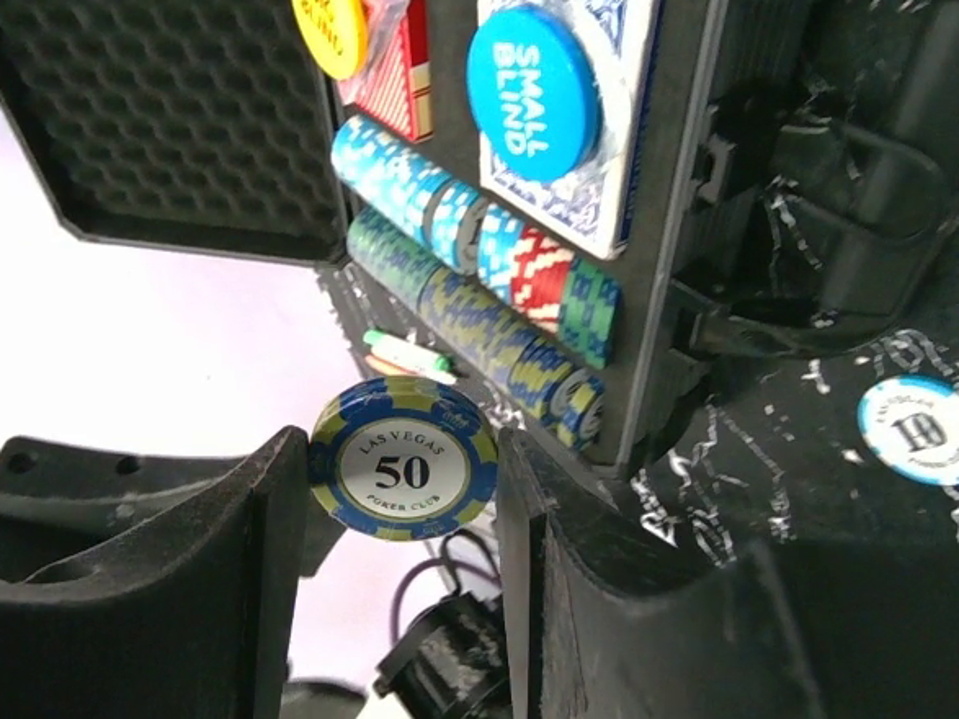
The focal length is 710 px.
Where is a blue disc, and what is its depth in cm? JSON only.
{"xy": [533, 87], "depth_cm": 19.9}
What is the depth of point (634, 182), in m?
0.214
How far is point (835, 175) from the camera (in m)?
0.192
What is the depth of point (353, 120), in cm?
34.3
